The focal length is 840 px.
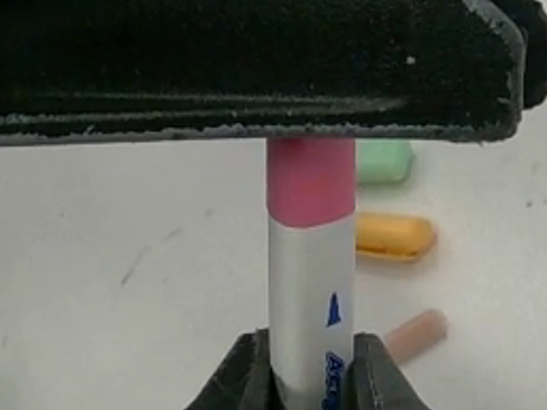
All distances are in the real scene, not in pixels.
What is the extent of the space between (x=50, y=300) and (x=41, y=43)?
37.2 cm

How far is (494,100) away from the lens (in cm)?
9.0

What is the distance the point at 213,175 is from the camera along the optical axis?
0.443 meters

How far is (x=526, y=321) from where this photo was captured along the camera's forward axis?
1.039ft

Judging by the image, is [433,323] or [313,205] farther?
[433,323]

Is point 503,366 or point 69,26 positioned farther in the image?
point 503,366

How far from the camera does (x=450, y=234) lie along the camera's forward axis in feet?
1.159

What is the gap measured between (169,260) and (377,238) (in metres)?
0.125

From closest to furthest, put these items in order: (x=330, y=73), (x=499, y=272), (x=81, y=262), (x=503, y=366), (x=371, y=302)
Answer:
(x=330, y=73), (x=503, y=366), (x=499, y=272), (x=371, y=302), (x=81, y=262)

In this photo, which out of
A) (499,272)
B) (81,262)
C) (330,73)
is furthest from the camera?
(81,262)

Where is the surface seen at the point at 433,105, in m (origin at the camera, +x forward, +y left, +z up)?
(0.092, -0.018, 0.011)

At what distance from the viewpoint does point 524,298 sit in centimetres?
32.2

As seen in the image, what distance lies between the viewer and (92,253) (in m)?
0.459

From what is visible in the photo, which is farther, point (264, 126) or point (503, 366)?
point (503, 366)

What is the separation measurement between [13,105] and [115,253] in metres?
0.351

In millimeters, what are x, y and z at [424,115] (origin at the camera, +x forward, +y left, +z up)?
(93, -17, 10)

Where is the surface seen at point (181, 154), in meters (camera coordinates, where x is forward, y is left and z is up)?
(0.464, 0.050, 0.028)

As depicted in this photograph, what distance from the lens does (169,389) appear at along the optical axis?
1.269ft

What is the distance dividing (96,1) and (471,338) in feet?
0.843

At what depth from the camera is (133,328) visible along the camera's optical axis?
1.367 feet

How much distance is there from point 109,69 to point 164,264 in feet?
1.090

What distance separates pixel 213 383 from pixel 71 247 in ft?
1.212

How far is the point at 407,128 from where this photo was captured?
9.4cm
